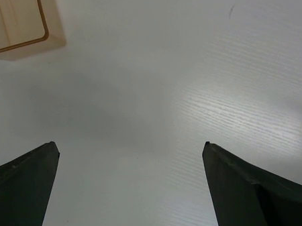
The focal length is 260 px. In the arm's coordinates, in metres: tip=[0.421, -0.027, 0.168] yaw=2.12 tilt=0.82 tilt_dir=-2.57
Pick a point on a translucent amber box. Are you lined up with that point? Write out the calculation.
Translucent amber box: pixel (4, 5)
Going straight down, the gripper lands at: (137, 125)
Offset right in the image ≈ -0.151 m
Offset up in the image ≈ 0.138 m
Image right, in the arm's axes = (cos(yaw), sin(yaw)) = (cos(2.12), sin(2.12)) = (-0.522, 0.853)
Image up, in the arm's axes = (-sin(yaw), cos(yaw)) = (-0.853, -0.522)
Move = offset right · image right + offset up · image up = -0.151 · (-0.522, 0.853) + 0.138 · (-0.853, -0.522) = (-0.039, -0.201) m
Target = tip + move = (0.421, -0.027) + (-0.039, -0.201) = (0.382, -0.228) m
Distance to move = √((-0.039)² + (-0.201)²) = 0.205 m
Lined up (within 0.02 m)? 0.205 ≥ 0.02, so no
